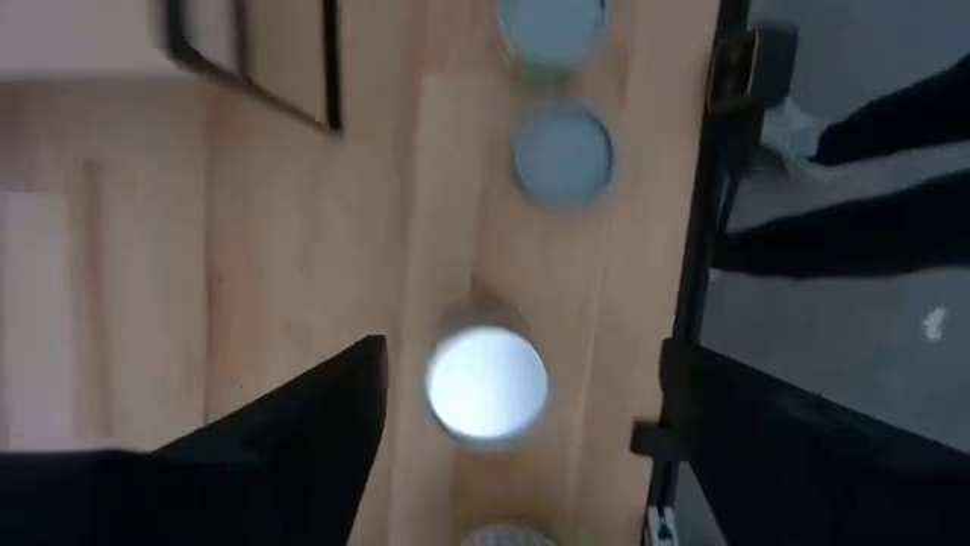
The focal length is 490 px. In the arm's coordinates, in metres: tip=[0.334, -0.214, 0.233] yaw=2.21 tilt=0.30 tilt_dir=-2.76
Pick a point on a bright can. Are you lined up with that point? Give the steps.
Bright can: at (485, 384)
Going straight down, the gripper lands at: (478, 284)
Error right in the image ≈ -0.001 m
Error up in the image ≈ -0.045 m
Image right, in the arm's axes = (cos(yaw), sin(yaw)) = (cos(2.21), sin(2.21)) = (-0.597, 0.803)
Image up, in the arm's axes = (-sin(yaw), cos(yaw)) = (-0.803, -0.597)
Move = error right × image right + error up × image up = -0.001 × (-0.597, 0.803) + (-0.045) × (-0.803, -0.597) = (0.037, 0.026) m
Goal = tip + move = (0.334, -0.214) + (0.037, 0.026) = (0.371, -0.188) m
Length of the move = √(0.037² + 0.026²) = 0.045 m
Lined up (within 0.02 m)? 0.045 ≥ 0.02, so no
